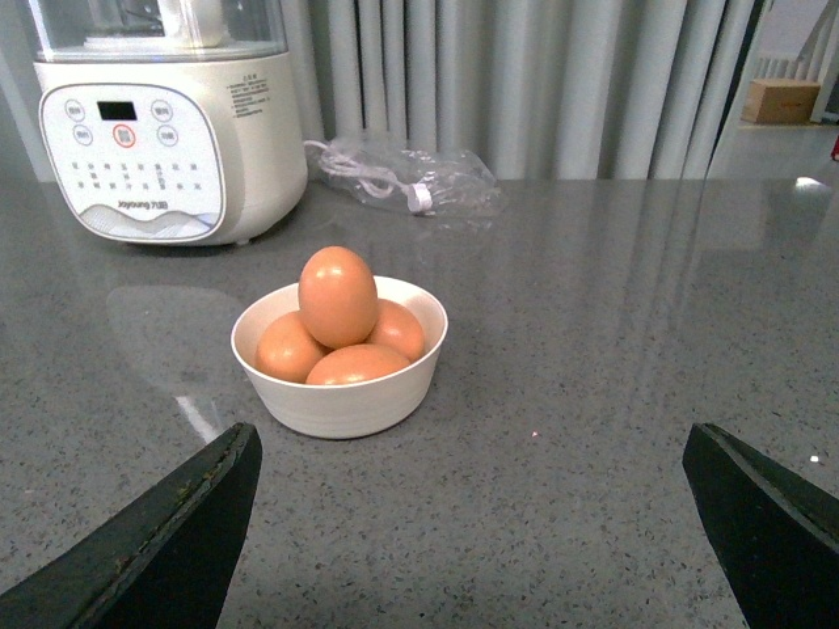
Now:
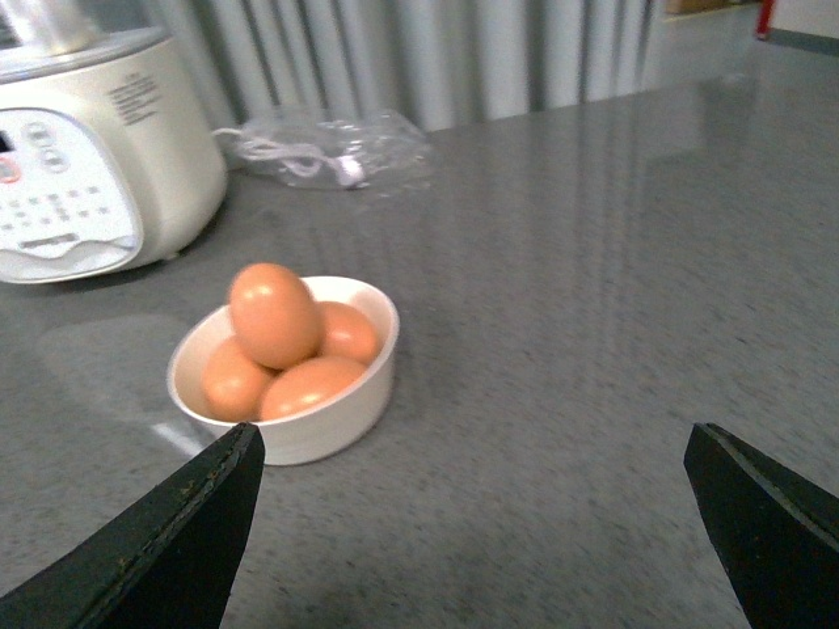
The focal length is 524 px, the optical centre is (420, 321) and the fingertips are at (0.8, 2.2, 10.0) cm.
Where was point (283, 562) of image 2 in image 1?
[300, 520]
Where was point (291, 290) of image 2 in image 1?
[360, 277]
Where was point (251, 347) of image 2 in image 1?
[310, 321]
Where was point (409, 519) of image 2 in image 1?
[424, 506]
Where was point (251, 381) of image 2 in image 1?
[303, 353]
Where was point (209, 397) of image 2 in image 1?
[263, 357]
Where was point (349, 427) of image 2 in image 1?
[383, 414]
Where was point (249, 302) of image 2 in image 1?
[319, 279]
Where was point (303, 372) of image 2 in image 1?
[353, 353]
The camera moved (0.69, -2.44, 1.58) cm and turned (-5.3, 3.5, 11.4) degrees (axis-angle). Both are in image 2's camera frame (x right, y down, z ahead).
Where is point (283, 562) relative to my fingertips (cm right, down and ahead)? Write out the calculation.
Match in image 1: (300, 520)
Lens distortion: small
Without the rotation = (300, 520) rotated by (5.3, -3.5, -11.4) degrees = (307, 491)
Parallax in y = 491 - 562 = -71 px
Pixels from centre = 491 - 321 = 170 px
Depth = (focal length · move down - pixels from centre · move ahead) / parallax = (524 · (-2.44) - 170 · 1.58) / (-71) = (-1278.56 - 268.6) / (-71) = -1547.16 / (-71) = 21.8 cm
Right of the camera ≈ -5.7 cm
Down from the camera ≈ 10.2 cm
From the fingertips = (right, down, depth) - fingertips = (-5.7, 10.2, 21.8) - (0.8, 2.2, 10.0) = (-6.5, 8.0, 11.8) cm
Between the fingers? no
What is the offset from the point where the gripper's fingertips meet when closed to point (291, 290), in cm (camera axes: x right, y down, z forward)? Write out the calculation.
Match in image 1: (360, 277)
Lens distortion: small
Without the rotation = (360, 277) rotated by (5.3, -3.5, -11.4) degrees = (314, 244)
Parallax in y = 244 - 290 = -46 px
Pixels from centre = 244 - 321 = -77 px
Depth = (focal length · move down - pixels from centre · move ahead) / parallax = (524 · (-2.44) - (-77) · 1.58) / (-46) = (-1278.56 - (-121.66)) / (-46) = -1156.9 / (-46) = 25.2 cm
Right of the camera = (x - centre x) · depth / focal length = (291 - 420) · 25.2 / 524 = -6.2 cm
Down from the camera = (y - centre y) · depth / focal length = (290 - 321) · 25.2 / 524 = -1.5 cm
From the fingertips = (right, down, depth) - fingertips = (-6.2, -1.5, 25.2) - (0.8, 2.2, 10.0) = (-7.0, -3.7, 15.2) cm
Between the fingers? no
